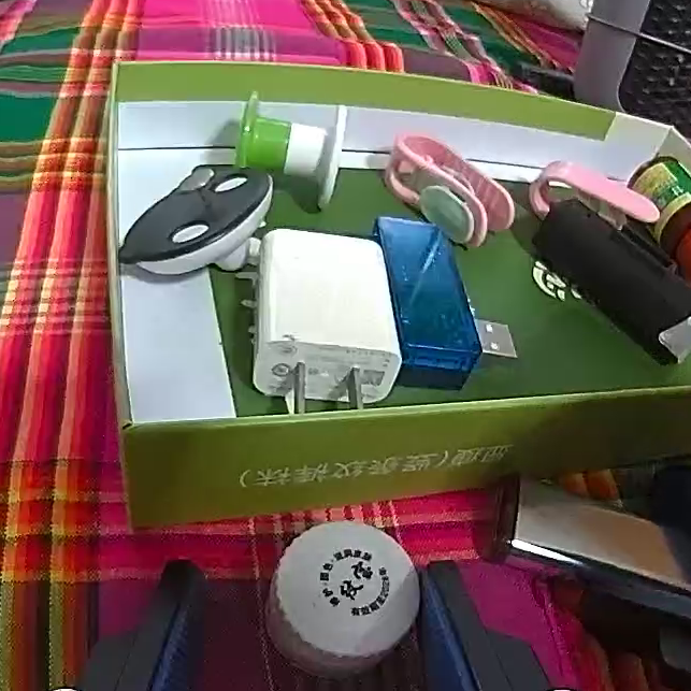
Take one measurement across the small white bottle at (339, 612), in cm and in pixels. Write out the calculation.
Actual size: about 2.9 cm
Edges: (323, 675), (364, 523)
Size in the image = sqrt((364 - 323)^2 + (675 - 523)^2) = 157 px
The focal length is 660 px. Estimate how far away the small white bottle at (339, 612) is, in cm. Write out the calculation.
Distance from the camera = focal length * actual size / size in the image = 660 * 2.9 / 157 = 12.2 cm
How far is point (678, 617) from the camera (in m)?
0.11
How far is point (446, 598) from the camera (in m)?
0.11
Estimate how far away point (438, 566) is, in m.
0.12
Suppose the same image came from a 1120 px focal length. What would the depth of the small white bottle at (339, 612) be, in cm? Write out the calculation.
Distance from the camera = focal length * actual size / size in the image = 1120 * 2.9 / 157 = 20.7 cm
